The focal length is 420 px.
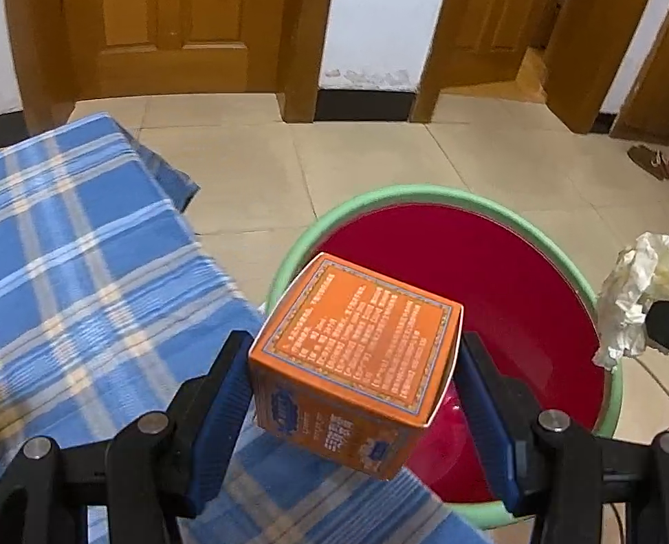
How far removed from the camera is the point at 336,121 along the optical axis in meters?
1.362

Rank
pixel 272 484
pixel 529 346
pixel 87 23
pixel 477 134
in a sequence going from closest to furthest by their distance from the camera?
pixel 272 484 → pixel 529 346 → pixel 87 23 → pixel 477 134

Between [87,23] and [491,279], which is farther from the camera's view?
[87,23]

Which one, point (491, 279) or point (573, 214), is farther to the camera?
point (573, 214)

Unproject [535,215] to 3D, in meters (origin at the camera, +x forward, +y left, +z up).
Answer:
(1.197, -0.623, 0.166)

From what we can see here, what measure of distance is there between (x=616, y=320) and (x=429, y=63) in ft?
4.394

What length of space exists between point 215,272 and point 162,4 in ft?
4.288

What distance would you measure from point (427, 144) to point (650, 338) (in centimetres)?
132.4

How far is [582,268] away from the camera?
1.074m

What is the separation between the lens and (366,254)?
1.101ft

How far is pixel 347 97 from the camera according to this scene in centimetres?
129.6

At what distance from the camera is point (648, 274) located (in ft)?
0.390

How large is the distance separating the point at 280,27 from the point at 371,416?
4.728 ft

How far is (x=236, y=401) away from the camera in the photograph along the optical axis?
3.91 inches

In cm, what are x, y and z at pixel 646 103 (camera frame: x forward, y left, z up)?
(154.7, -154.2, 80.0)

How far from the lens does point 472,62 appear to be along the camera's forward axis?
1.629 metres

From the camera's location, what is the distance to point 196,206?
1033mm

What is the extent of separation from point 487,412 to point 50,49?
1475 mm

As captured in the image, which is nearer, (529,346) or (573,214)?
(529,346)

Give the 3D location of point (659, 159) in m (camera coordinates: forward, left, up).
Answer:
(1.534, -1.552, 0.505)

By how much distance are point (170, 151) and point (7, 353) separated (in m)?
1.103

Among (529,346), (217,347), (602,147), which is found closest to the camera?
(217,347)

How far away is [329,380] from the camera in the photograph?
9.7cm
